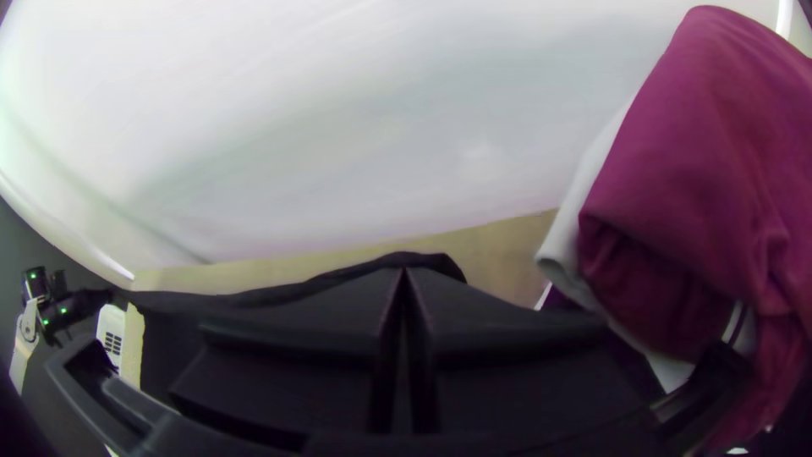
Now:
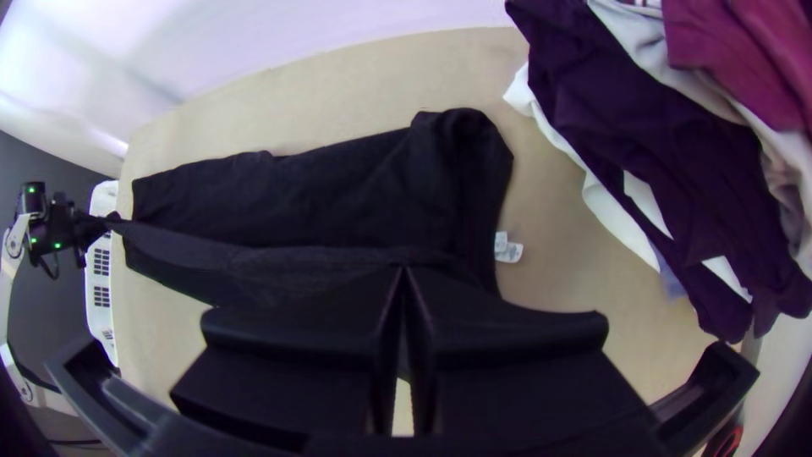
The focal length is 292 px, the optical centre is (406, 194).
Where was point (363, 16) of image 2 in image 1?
[353, 198]
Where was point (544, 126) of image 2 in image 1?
hidden
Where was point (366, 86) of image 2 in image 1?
hidden
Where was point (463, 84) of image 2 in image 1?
hidden
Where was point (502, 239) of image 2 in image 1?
out of view
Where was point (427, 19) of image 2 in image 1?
[425, 199]
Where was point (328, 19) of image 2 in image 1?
[316, 200]
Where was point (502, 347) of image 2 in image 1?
on the gripper
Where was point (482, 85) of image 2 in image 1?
hidden
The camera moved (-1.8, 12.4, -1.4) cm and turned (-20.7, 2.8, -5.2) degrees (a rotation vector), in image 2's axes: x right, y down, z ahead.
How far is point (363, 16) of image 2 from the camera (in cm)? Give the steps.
Match in image 1: (353, 198)
Lens distortion: too large to triangulate
Estimated depth ≈ 36.2 cm
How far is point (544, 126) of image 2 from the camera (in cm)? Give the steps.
Match in image 1: hidden, so can't triangulate
Estimated depth ≈ 21.6 cm
